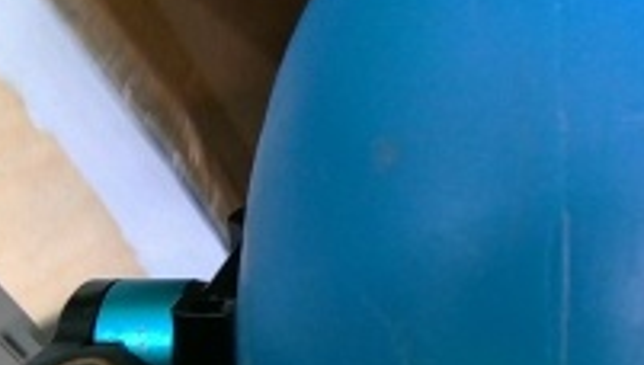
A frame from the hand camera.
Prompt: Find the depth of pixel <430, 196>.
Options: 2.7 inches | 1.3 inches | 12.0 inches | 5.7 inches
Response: 2.7 inches

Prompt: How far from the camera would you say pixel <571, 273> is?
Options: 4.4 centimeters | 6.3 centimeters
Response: 6.3 centimeters

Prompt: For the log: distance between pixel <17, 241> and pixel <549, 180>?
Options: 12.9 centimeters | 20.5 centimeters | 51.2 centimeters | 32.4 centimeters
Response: 32.4 centimeters

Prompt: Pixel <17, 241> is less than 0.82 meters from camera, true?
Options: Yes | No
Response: Yes

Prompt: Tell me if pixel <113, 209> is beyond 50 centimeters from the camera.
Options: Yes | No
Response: No

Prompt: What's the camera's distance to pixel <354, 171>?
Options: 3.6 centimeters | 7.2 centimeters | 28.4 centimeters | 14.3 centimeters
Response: 7.2 centimeters

